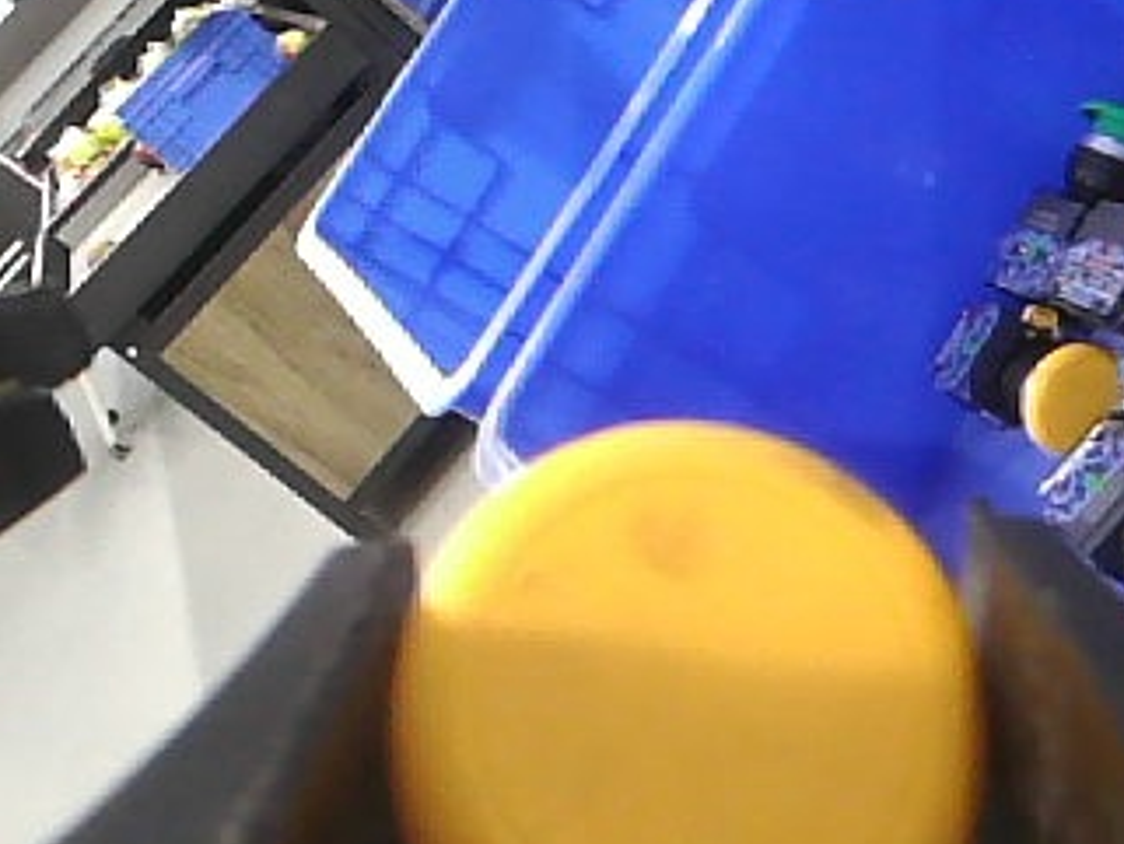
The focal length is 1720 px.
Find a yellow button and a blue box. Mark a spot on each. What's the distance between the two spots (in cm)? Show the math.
Yellow button: pixel (688, 709), depth ~ 10.3 cm
Blue box: pixel (453, 218), depth ~ 103.7 cm
Offset in the image plane ~ 12.6 cm
Depth offset = 103.7 - 10.3 = 93.4 cm
Straight-line distance = sqrt(offset in the image plane**2 + depth offset**2) = sqrt(12.6**2 + 93.4**2) = 94.2 cm
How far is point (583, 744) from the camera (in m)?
0.102
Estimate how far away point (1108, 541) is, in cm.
50.1
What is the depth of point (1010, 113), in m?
0.625
